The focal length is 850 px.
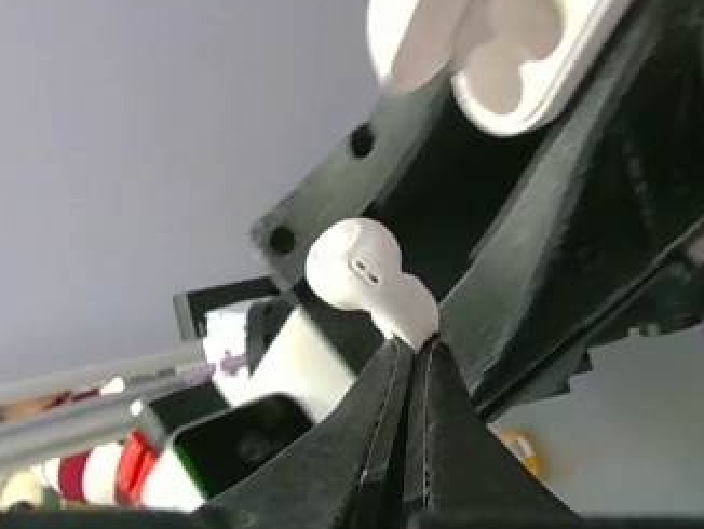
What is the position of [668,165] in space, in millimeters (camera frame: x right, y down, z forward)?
(72, -23, 186)

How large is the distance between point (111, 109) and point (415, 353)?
1.809 feet

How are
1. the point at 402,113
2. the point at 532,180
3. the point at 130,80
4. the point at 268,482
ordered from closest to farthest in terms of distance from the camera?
the point at 268,482, the point at 532,180, the point at 402,113, the point at 130,80

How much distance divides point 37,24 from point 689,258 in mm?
500

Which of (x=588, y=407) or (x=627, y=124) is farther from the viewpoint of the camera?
(x=588, y=407)

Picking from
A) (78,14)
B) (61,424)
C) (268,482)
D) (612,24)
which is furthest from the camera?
(61,424)

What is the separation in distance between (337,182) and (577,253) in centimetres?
6.1

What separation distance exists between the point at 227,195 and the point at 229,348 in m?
0.242

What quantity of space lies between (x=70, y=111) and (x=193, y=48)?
0.320 feet

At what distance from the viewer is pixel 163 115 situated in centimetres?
65.3

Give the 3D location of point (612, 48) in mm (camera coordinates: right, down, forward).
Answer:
(48, -40, 152)

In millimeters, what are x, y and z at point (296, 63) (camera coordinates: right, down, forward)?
(-42, -156, 666)

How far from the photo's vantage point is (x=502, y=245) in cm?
18.3

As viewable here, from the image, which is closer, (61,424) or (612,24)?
(612,24)

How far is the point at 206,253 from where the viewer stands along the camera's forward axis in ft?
2.422

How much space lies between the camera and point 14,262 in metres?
0.681

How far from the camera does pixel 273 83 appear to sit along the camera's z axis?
0.669 metres

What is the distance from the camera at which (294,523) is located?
2.82 inches

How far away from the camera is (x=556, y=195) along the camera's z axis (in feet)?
0.558

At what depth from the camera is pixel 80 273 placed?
708 millimetres

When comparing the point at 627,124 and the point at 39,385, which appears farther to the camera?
the point at 39,385

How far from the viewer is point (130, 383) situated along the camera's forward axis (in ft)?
2.574

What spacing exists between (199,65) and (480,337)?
50.0 cm
